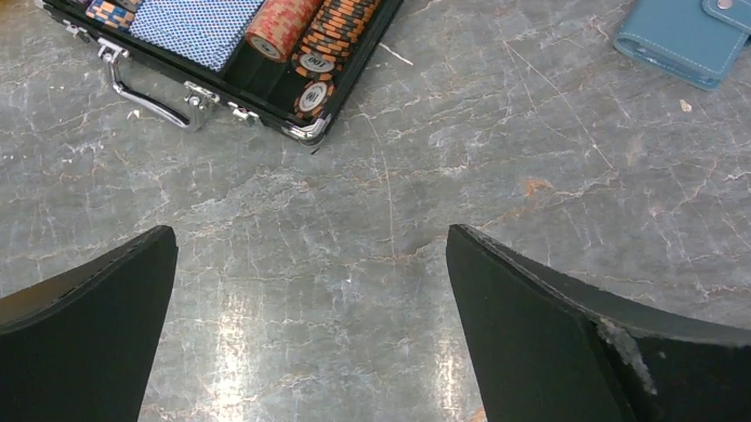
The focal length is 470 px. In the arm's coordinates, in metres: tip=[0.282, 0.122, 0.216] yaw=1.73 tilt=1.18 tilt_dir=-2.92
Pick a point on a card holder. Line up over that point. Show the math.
Card holder: pixel (697, 9)
Spot straight below the gripper: (362, 284)
Offset right in the picture ≈ 0.253 m
Offset up in the picture ≈ 0.189 m
Picture right, in the arm's axes = (cos(yaw), sin(yaw)) = (cos(1.73), sin(1.73)) = (-0.159, 0.987)
Picture up, in the arm's axes = (-sin(yaw), cos(yaw)) = (-0.987, -0.159)
Move = offset right × picture right + offset up × picture up = 0.253 × (-0.159, 0.987) + 0.189 × (-0.987, -0.159) = (-0.227, 0.220) m
Goal = tip + move = (0.282, 0.122) + (-0.227, 0.220) = (0.055, 0.342) m
Length of the move = √((-0.227)² + 0.220²) = 0.316 m
Lined up before moving (within 0.02 m)? 0.316 ≥ 0.02, so no
